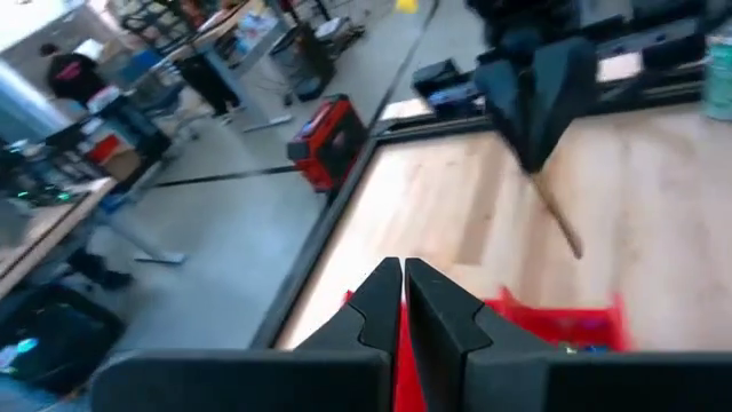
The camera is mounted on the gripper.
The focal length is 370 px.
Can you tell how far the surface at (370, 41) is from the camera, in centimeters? 427.6 centimeters
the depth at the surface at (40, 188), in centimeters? 256.1 centimeters
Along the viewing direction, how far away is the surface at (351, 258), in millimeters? 713 millimeters
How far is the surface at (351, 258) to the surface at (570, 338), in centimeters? 39.2 centimeters
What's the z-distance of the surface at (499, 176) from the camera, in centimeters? 67.7 centimeters
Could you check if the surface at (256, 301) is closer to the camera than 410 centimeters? yes
